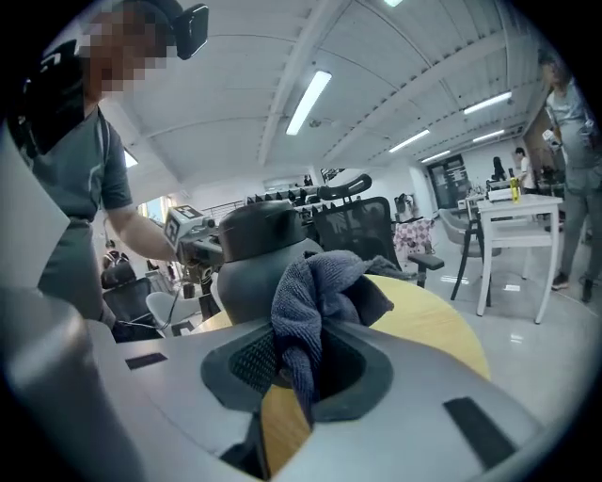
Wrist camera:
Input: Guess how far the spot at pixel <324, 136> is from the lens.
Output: 2795 millimetres
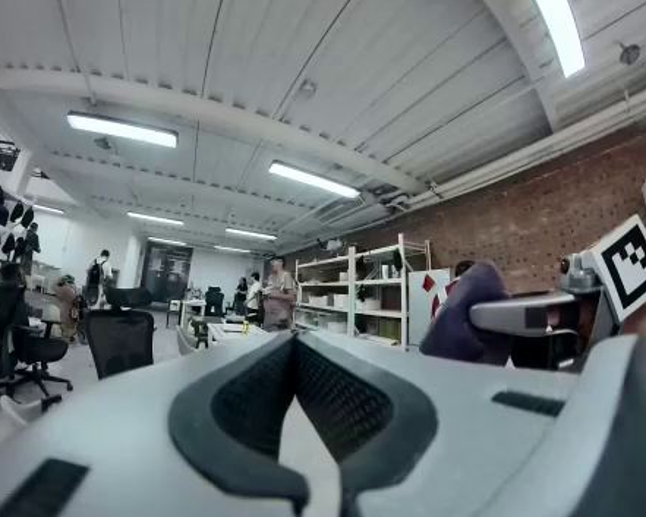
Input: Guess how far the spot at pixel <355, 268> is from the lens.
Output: 3633 millimetres
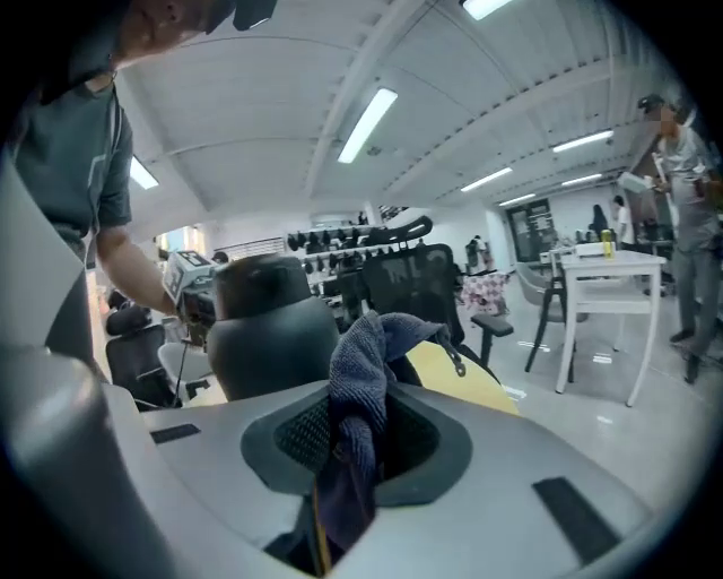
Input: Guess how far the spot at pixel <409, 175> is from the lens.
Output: 3124 millimetres
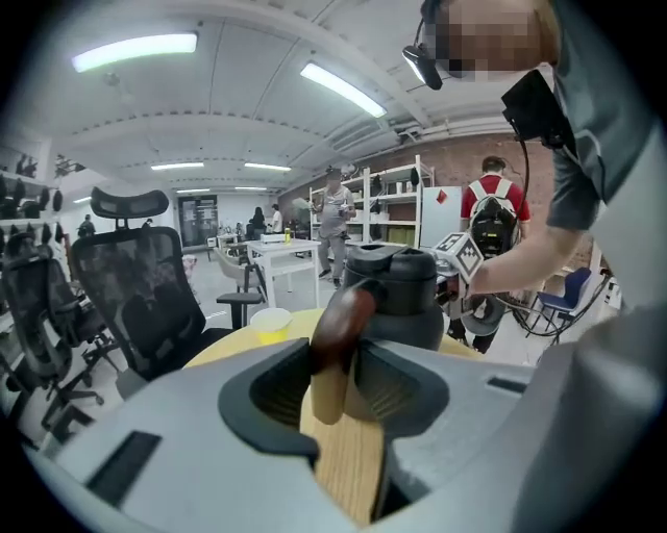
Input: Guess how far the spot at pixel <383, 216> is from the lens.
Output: 2694 millimetres
